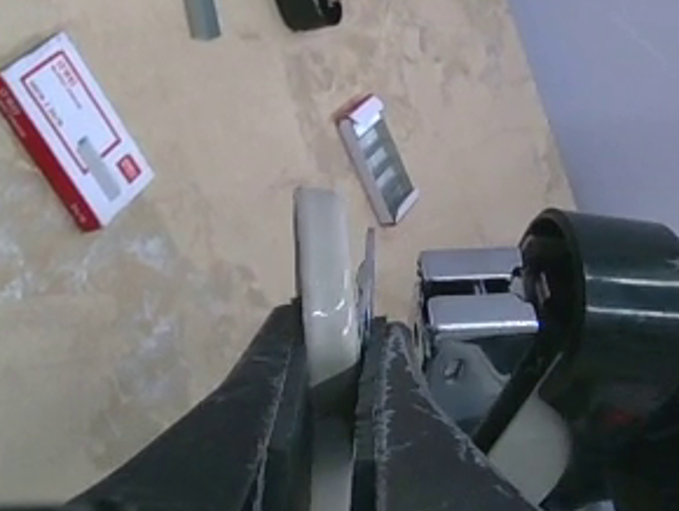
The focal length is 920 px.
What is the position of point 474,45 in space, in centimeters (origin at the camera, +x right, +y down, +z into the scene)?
(10.9, -16.9, 72.3)

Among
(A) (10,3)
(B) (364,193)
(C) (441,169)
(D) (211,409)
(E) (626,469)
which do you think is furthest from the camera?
(C) (441,169)

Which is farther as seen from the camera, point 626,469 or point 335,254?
point 626,469

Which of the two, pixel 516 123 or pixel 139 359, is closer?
pixel 139 359

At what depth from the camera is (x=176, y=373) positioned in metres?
0.39

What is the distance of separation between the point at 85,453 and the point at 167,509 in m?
0.28

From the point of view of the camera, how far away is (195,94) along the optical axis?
427 mm

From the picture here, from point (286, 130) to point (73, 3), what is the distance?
142mm

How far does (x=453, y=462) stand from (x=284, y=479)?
0.086ft

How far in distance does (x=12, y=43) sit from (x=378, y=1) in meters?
0.31

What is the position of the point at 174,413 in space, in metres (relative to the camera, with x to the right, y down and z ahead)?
(-0.067, 0.064, 0.382)

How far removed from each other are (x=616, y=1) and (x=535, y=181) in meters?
0.19

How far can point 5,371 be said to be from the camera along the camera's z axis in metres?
0.32

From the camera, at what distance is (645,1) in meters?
0.79

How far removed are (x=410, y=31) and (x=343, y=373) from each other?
0.54 metres

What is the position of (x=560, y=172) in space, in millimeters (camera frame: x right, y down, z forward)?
(208, -78, 842)

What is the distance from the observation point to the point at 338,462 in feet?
0.41

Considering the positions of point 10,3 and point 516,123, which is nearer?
point 10,3

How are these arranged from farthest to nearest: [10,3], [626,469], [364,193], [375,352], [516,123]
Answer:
[516,123] > [364,193] > [10,3] > [626,469] > [375,352]

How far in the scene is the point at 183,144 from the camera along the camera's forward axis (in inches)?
16.35

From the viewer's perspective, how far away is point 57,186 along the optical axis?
349mm

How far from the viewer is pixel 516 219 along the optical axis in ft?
2.38

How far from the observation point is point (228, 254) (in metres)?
0.43
